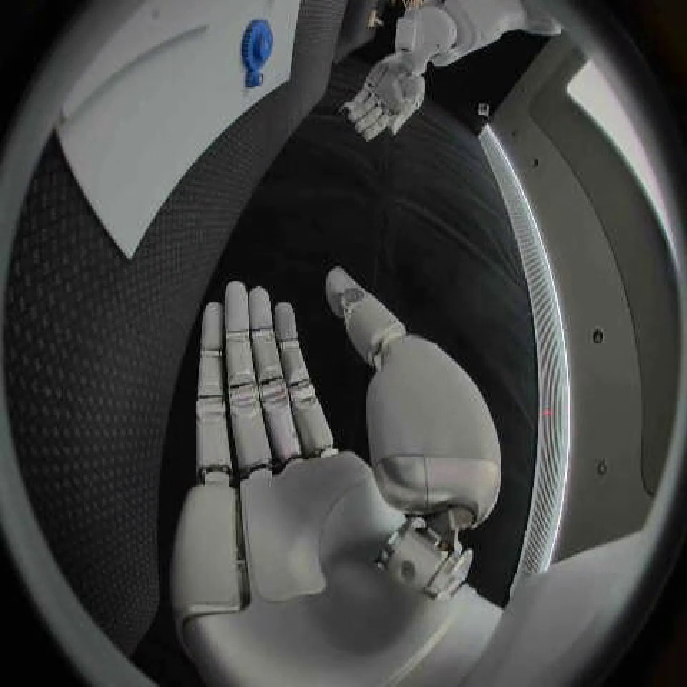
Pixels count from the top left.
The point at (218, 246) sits 244 mm from the camera.
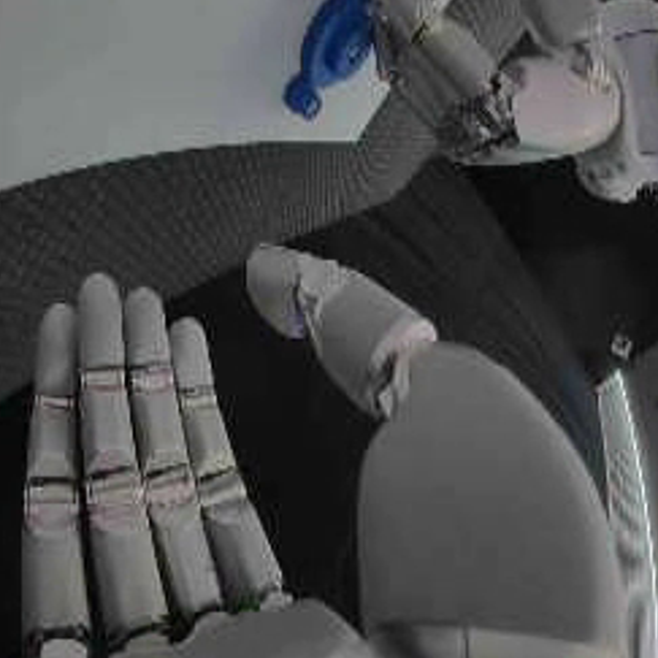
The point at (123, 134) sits 149 mm from the camera.
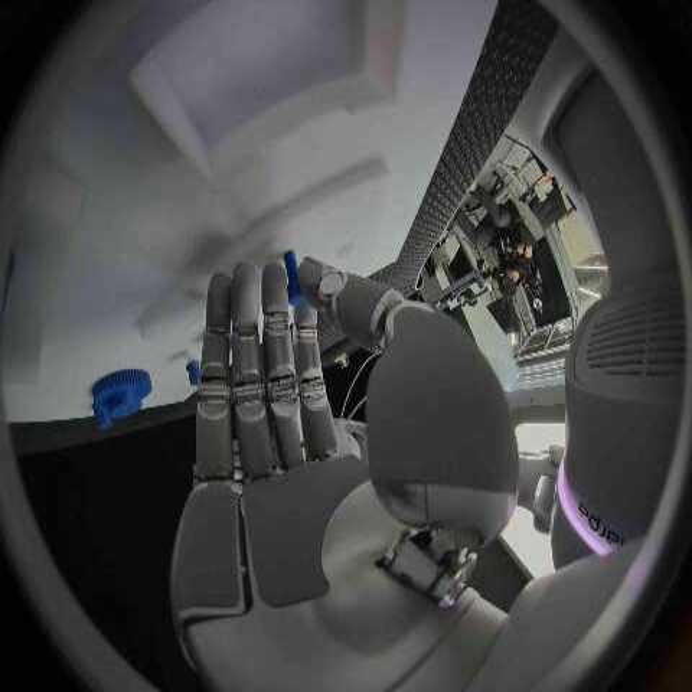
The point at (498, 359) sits 2654 mm from the camera.
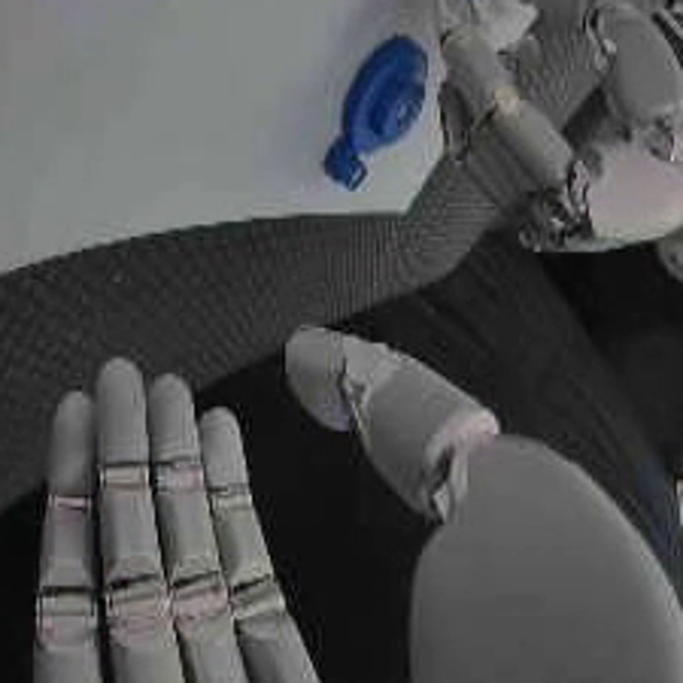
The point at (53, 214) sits 130 mm from the camera.
